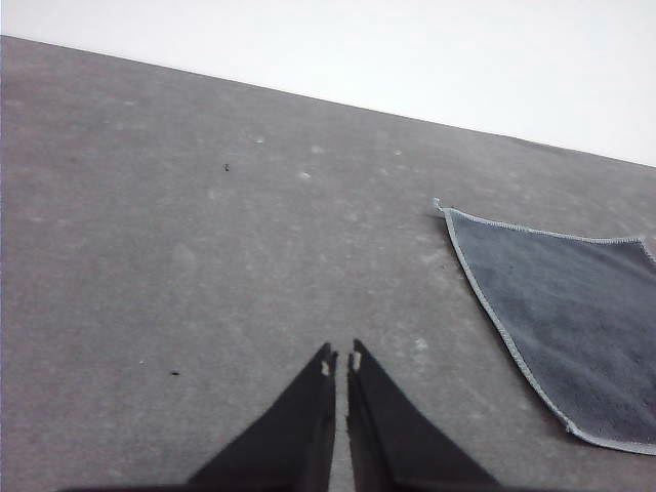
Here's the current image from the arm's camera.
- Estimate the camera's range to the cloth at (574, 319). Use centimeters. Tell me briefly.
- Along the camera's viewing axis, the cloth at (574, 319) is 37.0 centimetres out.
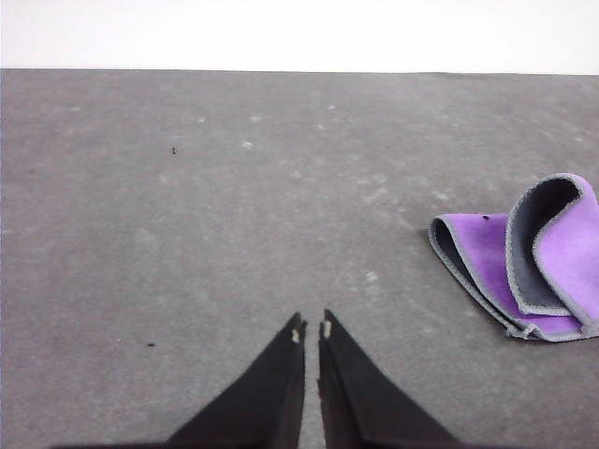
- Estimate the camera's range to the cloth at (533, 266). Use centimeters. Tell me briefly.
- Along the camera's viewing axis, the cloth at (533, 266) is 29.6 centimetres out.
